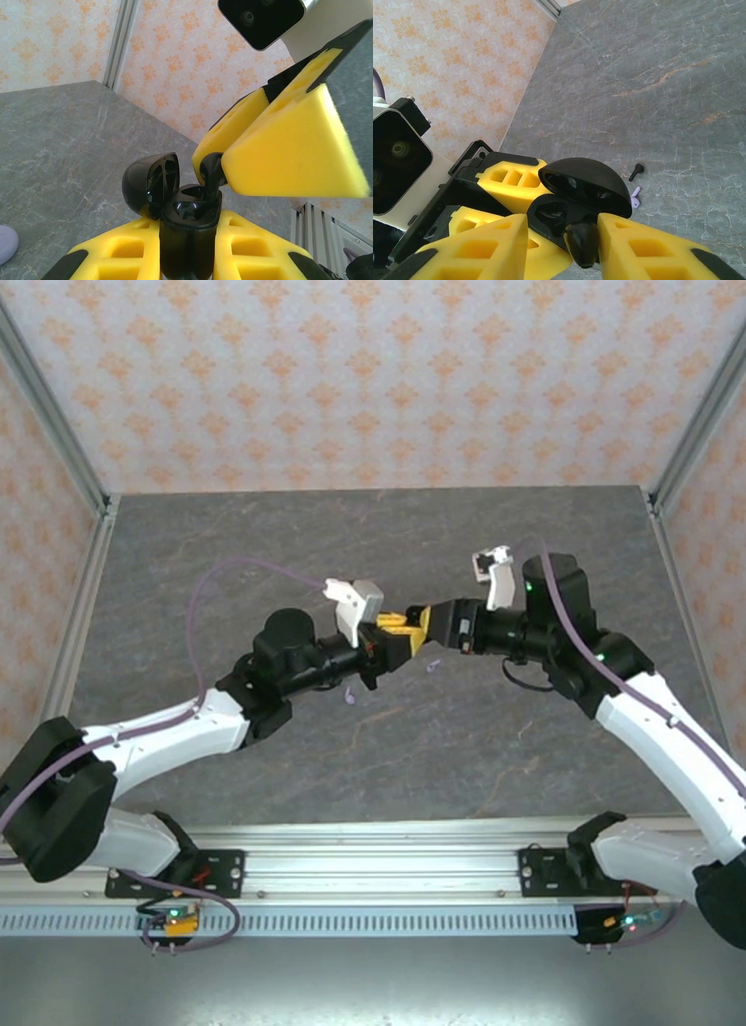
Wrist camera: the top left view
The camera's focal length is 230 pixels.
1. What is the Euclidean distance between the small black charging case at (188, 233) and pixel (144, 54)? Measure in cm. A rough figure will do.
The distance is about 73cm.
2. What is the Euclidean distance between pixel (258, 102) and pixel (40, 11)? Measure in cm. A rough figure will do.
The distance is about 58cm.
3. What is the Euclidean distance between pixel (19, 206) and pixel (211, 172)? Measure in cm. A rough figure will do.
The distance is about 35cm.
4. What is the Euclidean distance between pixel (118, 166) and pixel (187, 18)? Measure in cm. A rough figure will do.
The distance is about 44cm.
